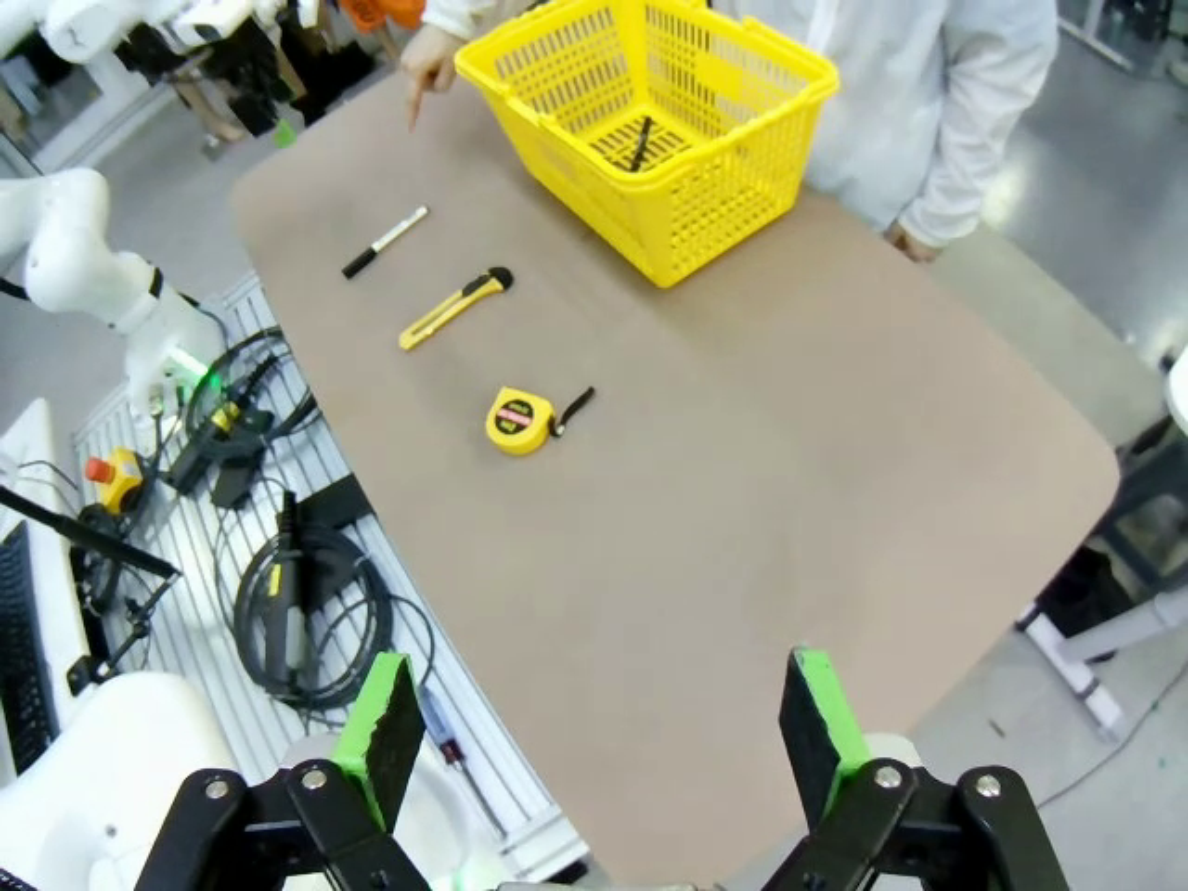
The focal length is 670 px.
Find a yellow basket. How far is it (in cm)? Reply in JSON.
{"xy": [745, 138], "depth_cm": 51.0}
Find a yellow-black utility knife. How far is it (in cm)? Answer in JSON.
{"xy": [457, 307], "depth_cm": 71.5}
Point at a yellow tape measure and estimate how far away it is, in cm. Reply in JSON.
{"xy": [520, 418], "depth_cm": 62.4}
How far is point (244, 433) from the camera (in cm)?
88.4
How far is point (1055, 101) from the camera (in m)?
1.912
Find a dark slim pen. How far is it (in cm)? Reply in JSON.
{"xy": [643, 138], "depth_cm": 77.6}
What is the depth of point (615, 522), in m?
0.586
